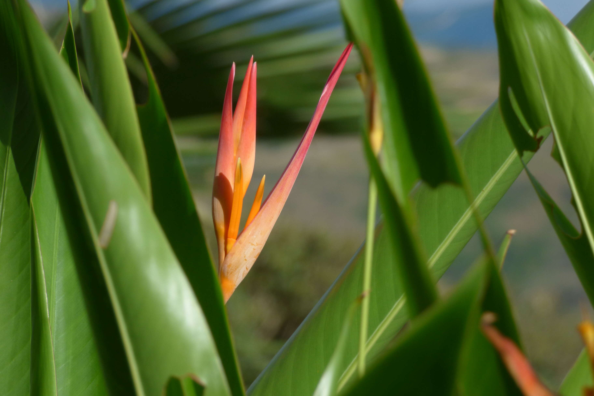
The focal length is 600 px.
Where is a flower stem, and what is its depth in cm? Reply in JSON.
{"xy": [367, 272], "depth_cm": 27.2}
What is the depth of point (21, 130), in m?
0.370
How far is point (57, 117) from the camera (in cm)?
24.2
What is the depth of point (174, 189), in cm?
30.0
